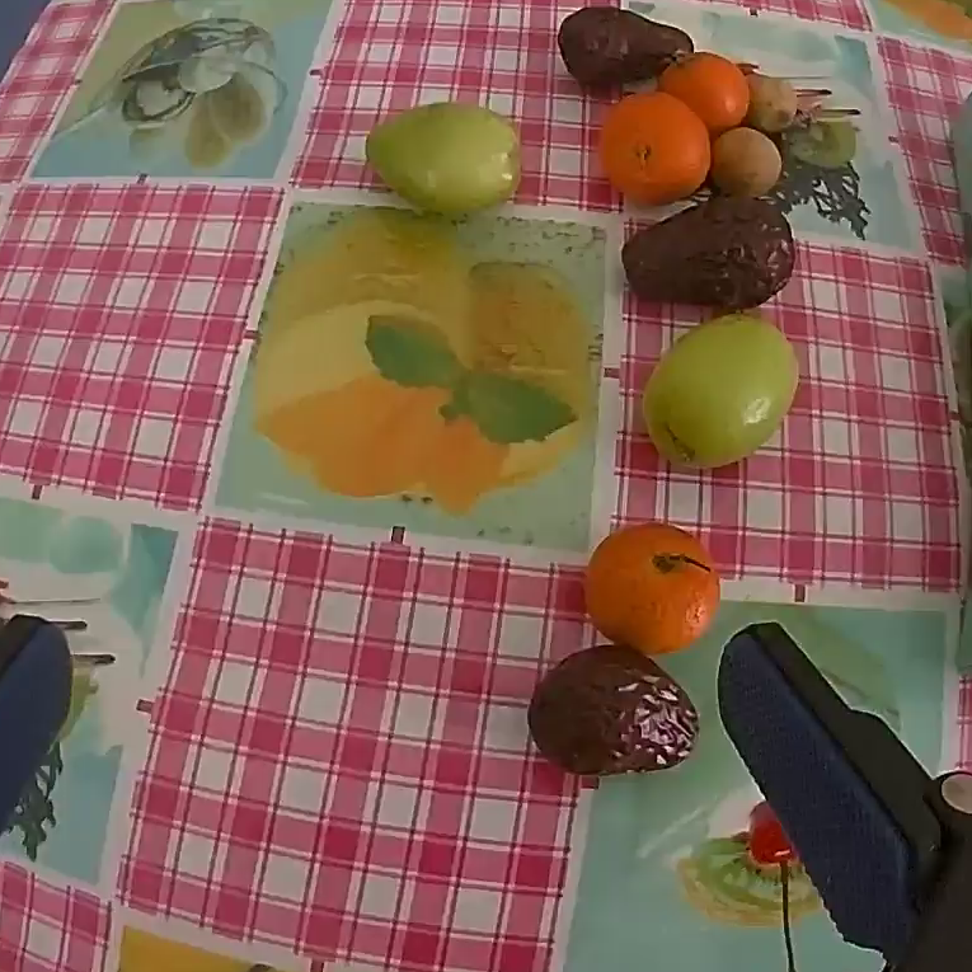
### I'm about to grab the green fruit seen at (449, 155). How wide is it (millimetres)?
47

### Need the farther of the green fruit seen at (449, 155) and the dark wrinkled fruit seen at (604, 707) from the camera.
green fruit

